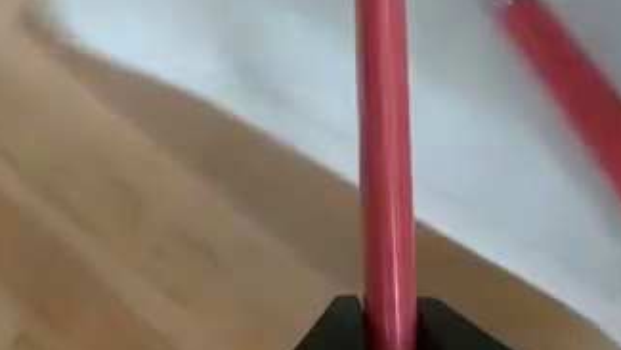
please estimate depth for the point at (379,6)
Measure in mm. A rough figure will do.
97mm

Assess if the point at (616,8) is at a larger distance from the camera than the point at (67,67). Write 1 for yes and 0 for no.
0

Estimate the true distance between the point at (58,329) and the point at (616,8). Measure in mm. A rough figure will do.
243mm

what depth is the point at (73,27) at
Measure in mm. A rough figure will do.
262mm

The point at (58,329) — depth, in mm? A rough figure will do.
259mm

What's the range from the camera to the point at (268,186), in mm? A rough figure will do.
234mm

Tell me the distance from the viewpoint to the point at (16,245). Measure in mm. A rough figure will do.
268mm

